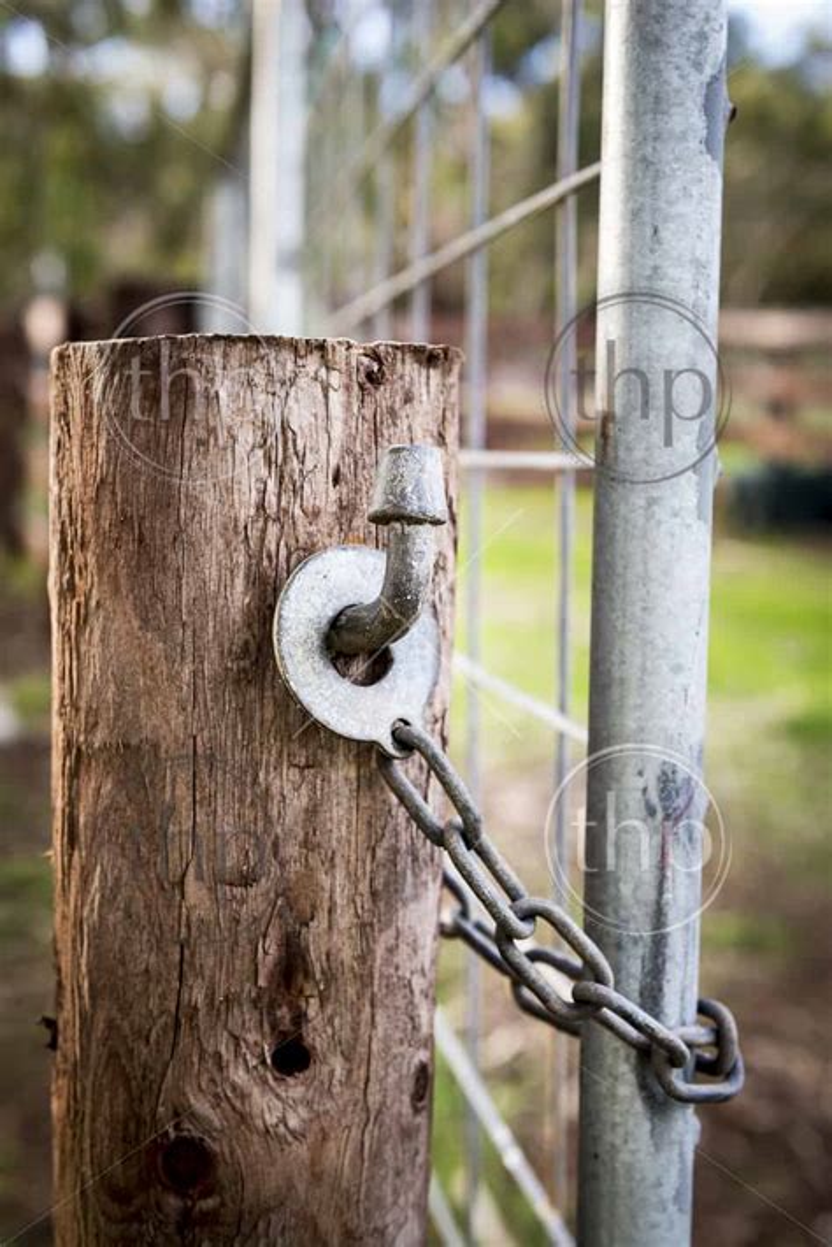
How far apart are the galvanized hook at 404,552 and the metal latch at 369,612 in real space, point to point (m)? 0.023 meters.
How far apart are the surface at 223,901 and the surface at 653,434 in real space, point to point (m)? 0.204 meters.
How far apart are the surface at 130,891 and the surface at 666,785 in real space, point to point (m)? 0.179 meters.
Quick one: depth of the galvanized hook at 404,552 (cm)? 56.8 centimeters.
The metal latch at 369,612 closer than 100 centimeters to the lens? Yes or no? Yes.
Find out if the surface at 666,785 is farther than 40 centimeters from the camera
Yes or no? Yes.
